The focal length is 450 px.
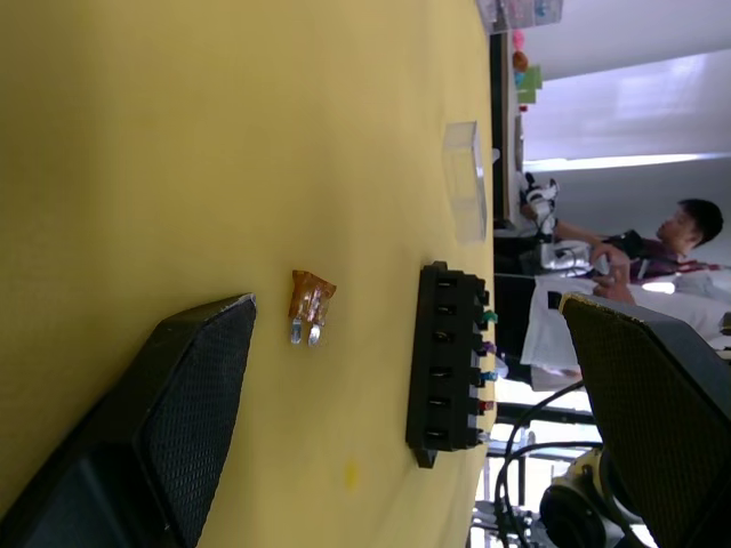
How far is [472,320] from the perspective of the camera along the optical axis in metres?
0.235

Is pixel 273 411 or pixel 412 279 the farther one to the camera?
pixel 412 279

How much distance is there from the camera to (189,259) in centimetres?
8.6

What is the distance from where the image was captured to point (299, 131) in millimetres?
124

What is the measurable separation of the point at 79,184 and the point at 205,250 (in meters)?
0.027

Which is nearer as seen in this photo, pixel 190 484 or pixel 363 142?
pixel 190 484

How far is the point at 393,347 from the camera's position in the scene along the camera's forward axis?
0.685 ft

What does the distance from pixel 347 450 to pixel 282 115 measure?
0.350 ft

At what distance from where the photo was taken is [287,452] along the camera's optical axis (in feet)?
0.374

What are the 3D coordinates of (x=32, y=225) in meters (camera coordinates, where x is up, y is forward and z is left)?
(0.006, 0.061, 0.046)

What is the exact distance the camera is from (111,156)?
7.2 centimetres

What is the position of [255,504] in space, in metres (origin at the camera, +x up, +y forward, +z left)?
(-0.052, 0.100, 0.024)

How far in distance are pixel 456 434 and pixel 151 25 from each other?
0.659ft

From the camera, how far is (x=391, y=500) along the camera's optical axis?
0.652 feet

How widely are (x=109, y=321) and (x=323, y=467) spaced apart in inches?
3.37

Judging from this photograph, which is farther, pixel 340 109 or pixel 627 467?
pixel 340 109

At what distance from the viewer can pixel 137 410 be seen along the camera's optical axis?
0.059 m

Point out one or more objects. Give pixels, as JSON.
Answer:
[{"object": "person", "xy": [675, 228]}, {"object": "clear cover", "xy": [464, 180]}]
